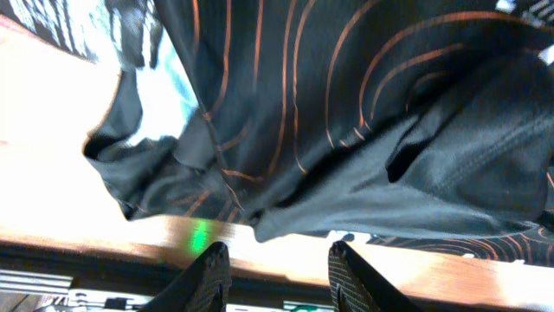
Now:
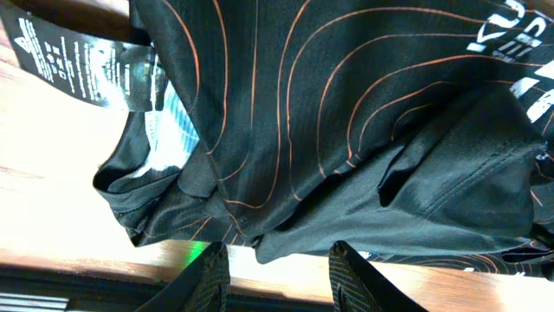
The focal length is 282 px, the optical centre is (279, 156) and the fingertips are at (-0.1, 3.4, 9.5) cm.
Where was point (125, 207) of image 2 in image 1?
[117, 178]
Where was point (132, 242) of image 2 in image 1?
[125, 215]
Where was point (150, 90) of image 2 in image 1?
[142, 43]
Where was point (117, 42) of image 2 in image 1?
out of view
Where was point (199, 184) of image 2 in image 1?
[196, 154]
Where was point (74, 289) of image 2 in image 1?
[78, 268]
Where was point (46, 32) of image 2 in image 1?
out of view
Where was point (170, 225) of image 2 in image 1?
[165, 199]
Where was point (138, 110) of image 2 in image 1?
[131, 68]
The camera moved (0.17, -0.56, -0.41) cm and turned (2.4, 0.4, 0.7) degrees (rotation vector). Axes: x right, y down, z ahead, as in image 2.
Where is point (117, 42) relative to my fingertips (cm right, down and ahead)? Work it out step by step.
Same point in image 1: out of view, so can't triangulate
Estimated depth: about 9.8 cm
Right of the camera = (x - centre x) * depth / focal length = (117 - 279) * 9.8 / 282 = -5.6 cm
Down from the camera = (y - centre y) * depth / focal length = (42 - 156) * 9.8 / 282 = -4.0 cm
Offset = (right, down, depth) - fingertips = (-5.6, -4.0, 9.8) - (-0.1, 3.4, 9.5) = (-5.5, -7.4, 0.3) cm
Would closing now pinch that exact spot? no
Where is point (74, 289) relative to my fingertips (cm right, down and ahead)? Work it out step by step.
Same point in image 1: (78, 268)
Lens distortion: small
Without the rotation = (78, 268) rotated by (-2.4, -0.4, -0.7) degrees = (73, 285)
Parallax in y = 285 - 289 = -4 px, too small to triangulate
Estimated depth: about 24.5 cm
Right of the camera: about -18.0 cm
Down from the camera: about 11.7 cm
Offset = (right, down, depth) - fingertips = (-18.0, 11.7, 24.5) - (-0.1, 3.4, 9.5) = (-17.9, 8.3, 15.0) cm
Would closing now pinch that exact spot? no
